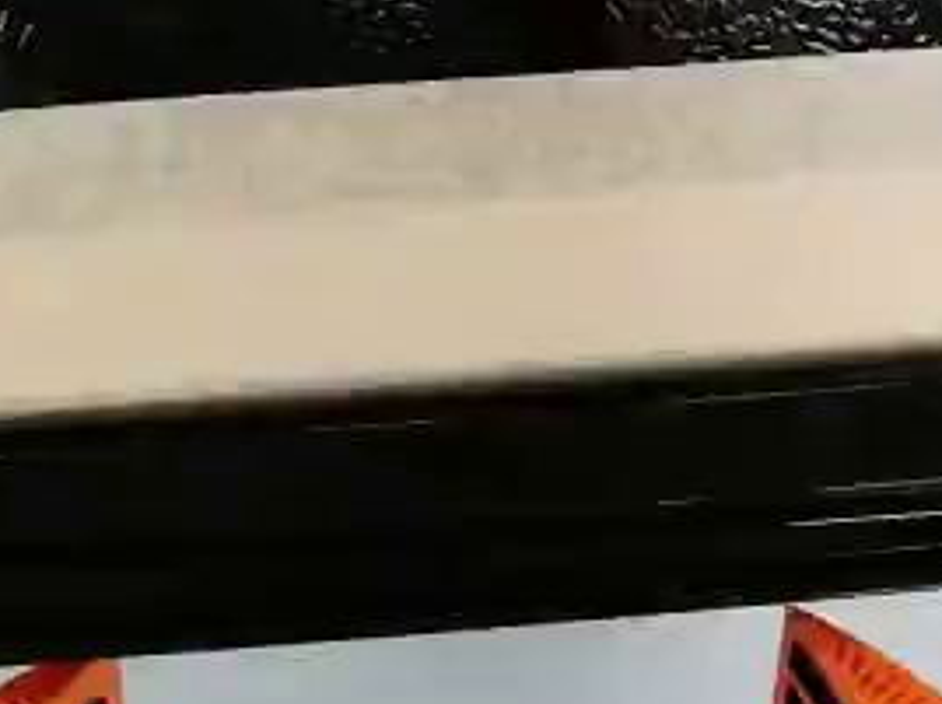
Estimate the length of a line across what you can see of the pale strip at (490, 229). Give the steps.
Actual size ≈ 4.9 cm
Endpoints: (479, 82), (502, 379)
Size in the image = √((502 − 479)² + (379 − 82)²) = 298 px
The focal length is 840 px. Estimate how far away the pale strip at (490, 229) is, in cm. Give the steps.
Depth = focal length × actual size ÷ size in the image = 840 × 4.9 ÷ 298 = 13.8 cm
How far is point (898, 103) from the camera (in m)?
0.138
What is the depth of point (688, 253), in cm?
13.4
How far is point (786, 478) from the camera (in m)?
0.142
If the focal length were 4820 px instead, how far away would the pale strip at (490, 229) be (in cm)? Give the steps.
Depth = focal length × actual size ÷ size in the image = 4820 × 4.9 ÷ 298 = 79.3 cm
